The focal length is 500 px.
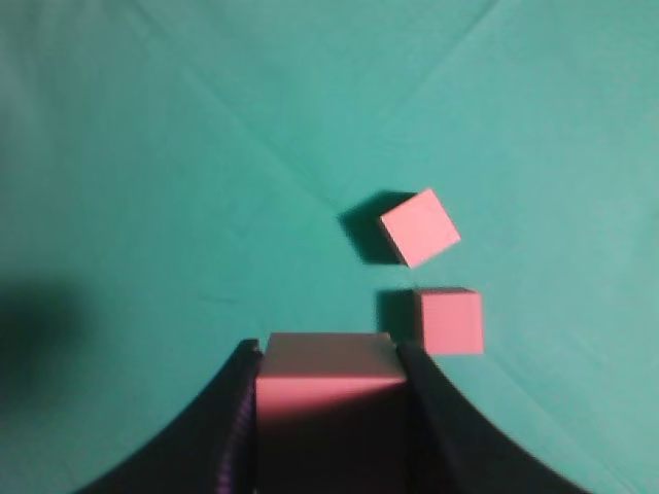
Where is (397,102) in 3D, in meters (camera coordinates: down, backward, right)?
(-0.071, -0.285, 0.037)

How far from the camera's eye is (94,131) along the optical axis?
0.930 ft

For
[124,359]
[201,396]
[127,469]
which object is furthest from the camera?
[124,359]

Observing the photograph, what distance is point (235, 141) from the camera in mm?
284

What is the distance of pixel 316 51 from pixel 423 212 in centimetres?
11.0

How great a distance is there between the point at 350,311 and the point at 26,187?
0.192 meters

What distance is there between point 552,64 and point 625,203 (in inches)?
3.51

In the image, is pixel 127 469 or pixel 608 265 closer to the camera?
pixel 127 469

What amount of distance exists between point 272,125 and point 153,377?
0.506ft

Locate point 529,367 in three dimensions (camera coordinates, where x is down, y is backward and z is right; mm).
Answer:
(80, -291, 113)

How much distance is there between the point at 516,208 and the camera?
28.6 centimetres

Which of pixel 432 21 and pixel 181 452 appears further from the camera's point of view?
pixel 432 21

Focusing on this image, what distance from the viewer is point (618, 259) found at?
0.292 m

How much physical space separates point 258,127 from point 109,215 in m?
0.096

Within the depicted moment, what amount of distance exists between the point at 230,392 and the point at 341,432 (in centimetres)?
2.7

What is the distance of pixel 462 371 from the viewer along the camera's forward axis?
0.290m

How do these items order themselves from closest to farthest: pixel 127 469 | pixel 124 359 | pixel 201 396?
pixel 127 469
pixel 201 396
pixel 124 359

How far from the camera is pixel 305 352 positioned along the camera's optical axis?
0.117 metres

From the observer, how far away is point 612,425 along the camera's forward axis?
291 millimetres

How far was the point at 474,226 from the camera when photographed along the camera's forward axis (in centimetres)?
28.6

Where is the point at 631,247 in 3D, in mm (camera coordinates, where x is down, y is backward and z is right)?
(11, -292, 172)

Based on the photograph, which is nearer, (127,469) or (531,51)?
(127,469)

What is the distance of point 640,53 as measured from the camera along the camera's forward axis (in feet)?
0.944
